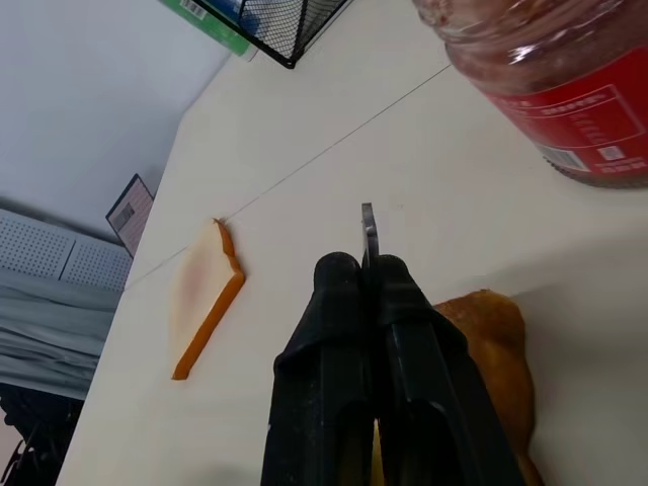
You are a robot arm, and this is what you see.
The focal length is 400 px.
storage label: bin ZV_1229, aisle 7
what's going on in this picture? a black gripper is held over a pale tabletop with a slice of white bread, a brown bread-like item, a jar with a red label and part of a black mesh basket.
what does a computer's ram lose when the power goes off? the data stored in it
Quick one: depth of pixel 261,307, in centimeters? Round it. Just the number. 27
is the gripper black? yes, the gripper is black.
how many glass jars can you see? there's one jar.
How far off is the spot at 370,233 from whoever took this picture, in centimeters? Round it. Just the number. 9
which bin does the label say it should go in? bin ZV_1229
